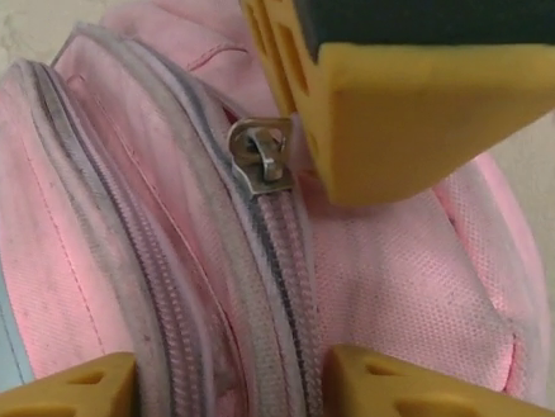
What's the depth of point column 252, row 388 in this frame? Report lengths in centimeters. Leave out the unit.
8.8
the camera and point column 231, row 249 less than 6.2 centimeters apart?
no
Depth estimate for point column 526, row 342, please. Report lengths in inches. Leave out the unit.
4.3
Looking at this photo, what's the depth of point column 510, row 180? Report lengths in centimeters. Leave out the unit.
21.2
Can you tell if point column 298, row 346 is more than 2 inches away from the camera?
yes
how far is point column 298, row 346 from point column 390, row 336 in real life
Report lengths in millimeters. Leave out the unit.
23
